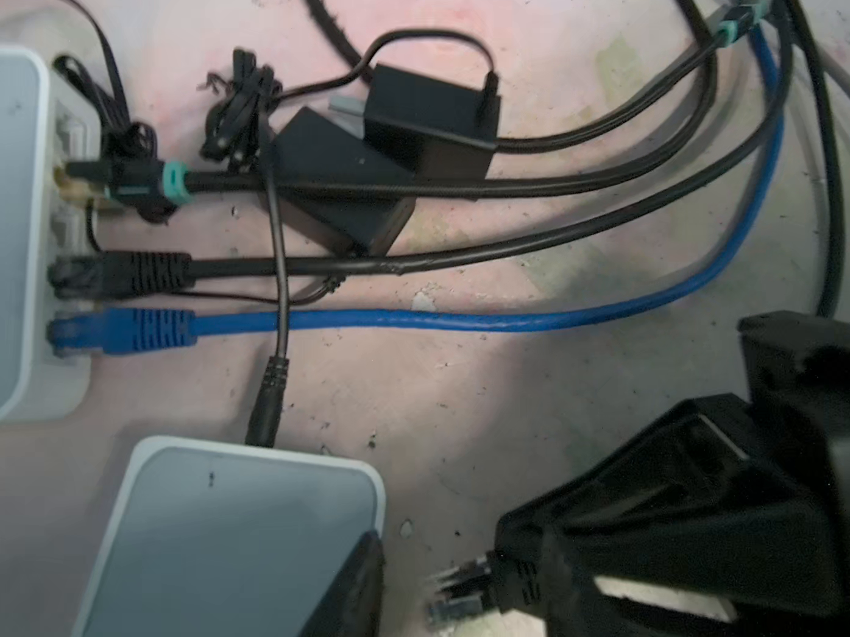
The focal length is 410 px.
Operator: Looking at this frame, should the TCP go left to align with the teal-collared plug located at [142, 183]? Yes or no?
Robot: yes
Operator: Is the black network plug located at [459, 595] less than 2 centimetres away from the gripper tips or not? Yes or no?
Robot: no
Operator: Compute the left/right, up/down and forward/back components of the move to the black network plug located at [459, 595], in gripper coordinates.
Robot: right by 0.1 centimetres, down by 3.2 centimetres, forward by 0.9 centimetres
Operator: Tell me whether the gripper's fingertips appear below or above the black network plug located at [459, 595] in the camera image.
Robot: above
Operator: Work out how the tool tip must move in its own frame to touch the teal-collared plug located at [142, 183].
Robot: left by 9.5 centimetres, up by 6.4 centimetres, forward by 6.9 centimetres
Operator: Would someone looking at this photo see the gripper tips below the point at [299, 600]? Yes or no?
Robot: no
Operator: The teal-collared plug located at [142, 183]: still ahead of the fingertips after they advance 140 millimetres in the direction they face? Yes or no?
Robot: no
